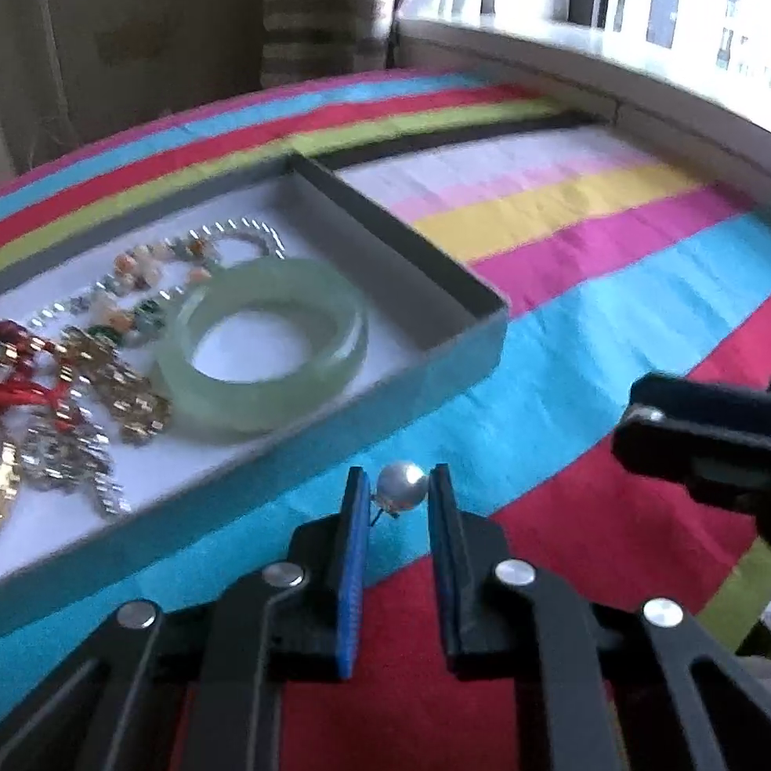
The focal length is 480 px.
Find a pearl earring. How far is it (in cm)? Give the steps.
Position in the image: (403, 486)
Endpoints: (399, 514), (401, 461)
Size in the image = √((401 - 399)² + (514 - 461)²) = 53 px
Real size ≈ 1.4 cm
Depth = focal length · real size / size in the image = 480 · 1.4 / 53 = 12.7 cm
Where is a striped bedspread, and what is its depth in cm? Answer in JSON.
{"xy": [637, 257], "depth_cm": 24.2}
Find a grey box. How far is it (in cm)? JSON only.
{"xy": [244, 481], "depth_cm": 12.7}
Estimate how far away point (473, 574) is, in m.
0.082
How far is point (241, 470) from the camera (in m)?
0.124
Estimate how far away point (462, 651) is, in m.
0.067
